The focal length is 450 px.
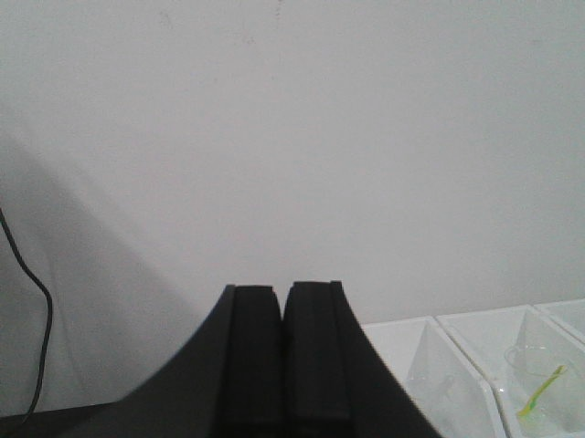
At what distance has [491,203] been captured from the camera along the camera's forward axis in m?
0.755

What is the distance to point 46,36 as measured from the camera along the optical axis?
2.147 ft

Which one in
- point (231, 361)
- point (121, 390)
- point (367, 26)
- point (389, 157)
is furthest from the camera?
point (121, 390)

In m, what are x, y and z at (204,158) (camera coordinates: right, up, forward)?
(-0.124, 0.067, 0.706)

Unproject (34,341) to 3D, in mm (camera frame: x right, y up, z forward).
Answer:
(-409, -231, 745)

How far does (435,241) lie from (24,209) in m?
0.662

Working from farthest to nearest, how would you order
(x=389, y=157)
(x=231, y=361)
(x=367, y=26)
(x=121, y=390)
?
(x=121, y=390) → (x=389, y=157) → (x=367, y=26) → (x=231, y=361)

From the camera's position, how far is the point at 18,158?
2.247ft

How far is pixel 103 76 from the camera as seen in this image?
67.1 centimetres

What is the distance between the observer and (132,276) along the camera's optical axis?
2.415ft

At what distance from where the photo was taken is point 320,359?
8.2 cm

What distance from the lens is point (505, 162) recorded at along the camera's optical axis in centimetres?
74.3

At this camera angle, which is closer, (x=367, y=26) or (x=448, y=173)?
(x=367, y=26)

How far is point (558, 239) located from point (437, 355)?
32.1cm

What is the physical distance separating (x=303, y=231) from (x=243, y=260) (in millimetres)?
110

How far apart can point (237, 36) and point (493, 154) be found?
1.473ft

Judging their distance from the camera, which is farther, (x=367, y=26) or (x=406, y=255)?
(x=406, y=255)

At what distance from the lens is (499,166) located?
0.744 m

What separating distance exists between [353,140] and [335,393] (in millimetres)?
664

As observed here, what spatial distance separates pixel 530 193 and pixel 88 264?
73.5 centimetres

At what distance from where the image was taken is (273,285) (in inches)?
29.78

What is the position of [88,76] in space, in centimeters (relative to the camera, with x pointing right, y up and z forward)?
(-28.9, 18.6, 67.0)
